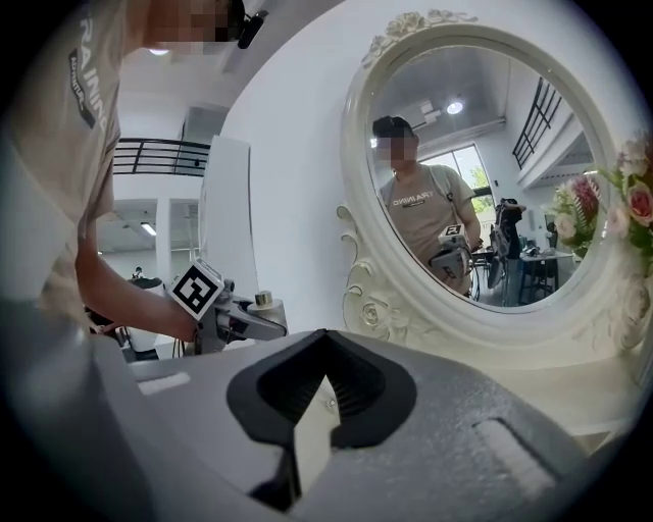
From where the picture was taken, the container at (265, 300) is about 26.0 centimeters away.
The camera is separated from point (192, 293) by 17.2 centimeters.
By my estimate, point (344, 207) is 30.4 centimeters from the camera.
The 3D distance between the container at (265, 300) and point (457, 358) comes to 34.8 centimeters.
The depth at point (348, 292) is 33.0 centimeters.
